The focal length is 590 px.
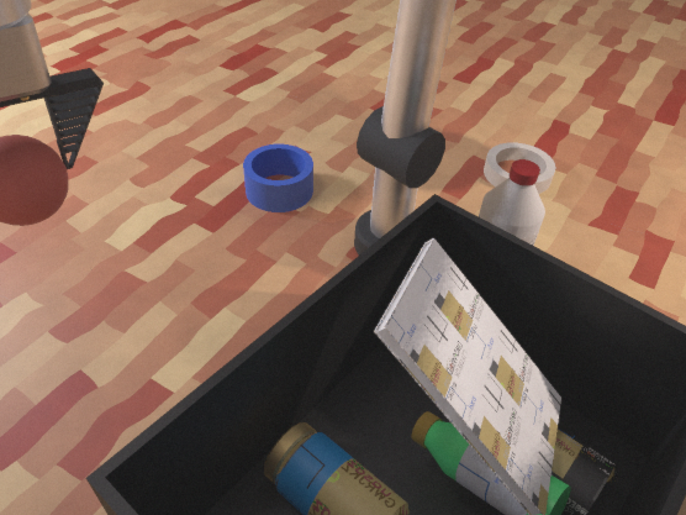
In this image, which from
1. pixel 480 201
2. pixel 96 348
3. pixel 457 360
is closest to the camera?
pixel 457 360

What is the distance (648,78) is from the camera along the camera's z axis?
1.155 meters

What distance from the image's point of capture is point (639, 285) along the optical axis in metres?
0.759

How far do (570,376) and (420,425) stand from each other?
0.178 meters

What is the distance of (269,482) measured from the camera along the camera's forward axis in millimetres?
556

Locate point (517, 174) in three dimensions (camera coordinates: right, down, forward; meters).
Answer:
(0.184, -0.087, 0.625)

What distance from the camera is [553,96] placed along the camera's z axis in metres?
1.091

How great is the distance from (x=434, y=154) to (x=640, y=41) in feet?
2.894

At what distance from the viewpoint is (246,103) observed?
1.035m

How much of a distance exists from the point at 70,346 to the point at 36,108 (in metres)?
0.536

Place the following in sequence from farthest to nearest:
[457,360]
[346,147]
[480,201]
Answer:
[346,147], [480,201], [457,360]

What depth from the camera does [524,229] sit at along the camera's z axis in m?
0.647

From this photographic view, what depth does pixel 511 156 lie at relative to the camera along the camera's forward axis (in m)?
0.938

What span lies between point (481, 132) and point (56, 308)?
70.1 centimetres

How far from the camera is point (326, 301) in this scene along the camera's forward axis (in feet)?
1.678

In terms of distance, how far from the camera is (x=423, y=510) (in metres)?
0.544

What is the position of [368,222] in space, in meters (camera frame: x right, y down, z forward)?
(0.033, -0.045, 0.772)

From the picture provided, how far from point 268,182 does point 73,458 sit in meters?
0.409

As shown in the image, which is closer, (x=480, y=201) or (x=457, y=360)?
(x=457, y=360)

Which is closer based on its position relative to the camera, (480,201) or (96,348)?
(96,348)

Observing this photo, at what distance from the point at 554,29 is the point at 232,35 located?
27.64 inches

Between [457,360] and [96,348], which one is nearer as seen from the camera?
[457,360]

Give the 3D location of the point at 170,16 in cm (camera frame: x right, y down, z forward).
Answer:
(-37.3, -52.2, 127.3)
